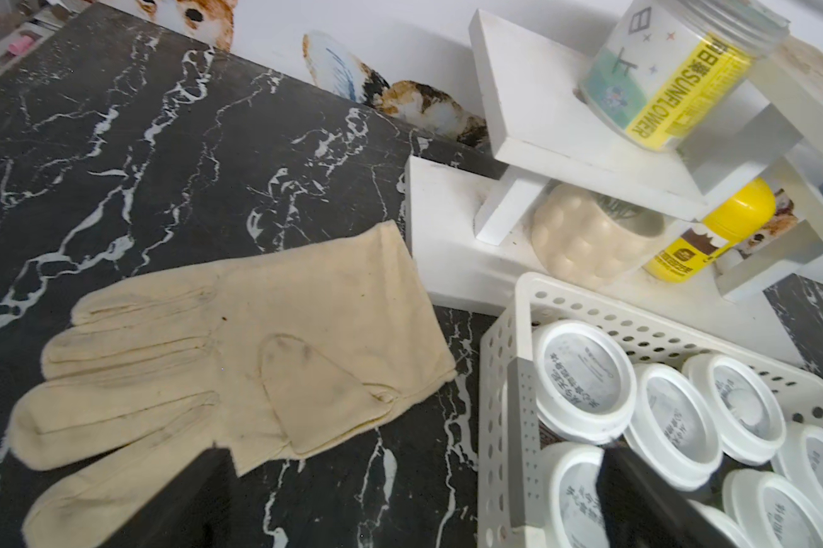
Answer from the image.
The jar seen at 673,58 is positioned to the gripper's right.
The horizontal offset in the image from the tool tip to the cream glove seen at 248,360 is 10.4 centimeters to the left.
In the gripper frame, the vertical correction needed to align with the jar seen at 673,58 is 6.1 centimeters up.
Ignoring sideways offset, the cream glove seen at 248,360 is ahead of the fingertips along the gripper's pointing direction by 13.1 centimeters.
For the fingertips to be even with the jar seen at 673,58, the arm must advance 20.1 centimeters.
